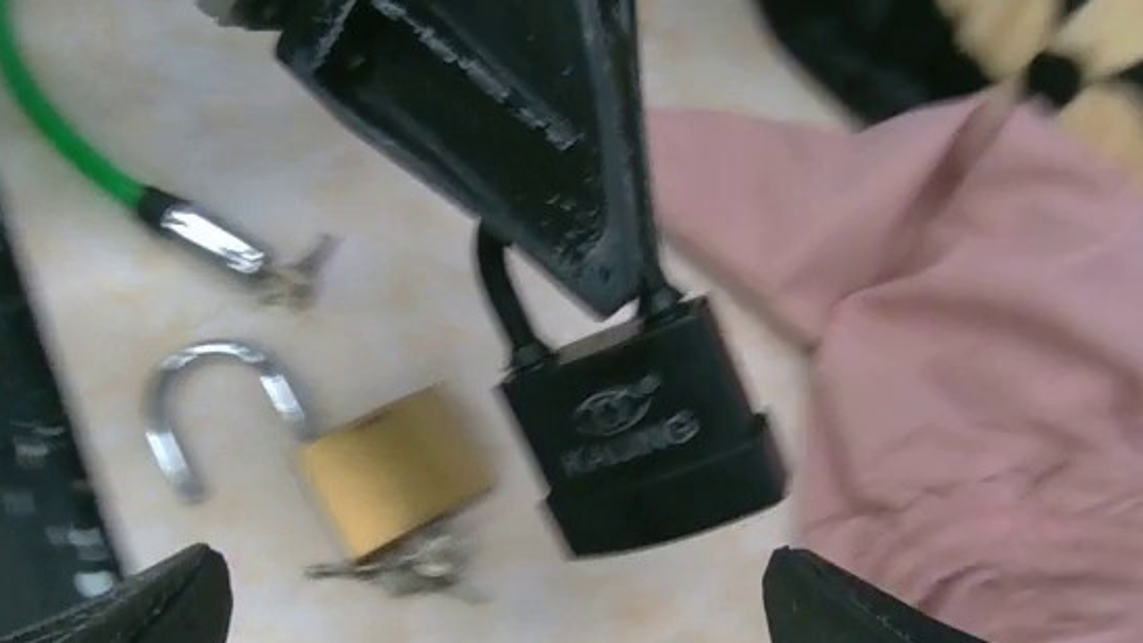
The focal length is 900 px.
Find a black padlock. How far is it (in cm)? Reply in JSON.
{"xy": [640, 423], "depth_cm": 19.8}
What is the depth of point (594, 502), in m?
0.21
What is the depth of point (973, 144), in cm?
42.4
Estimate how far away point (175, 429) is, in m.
0.35
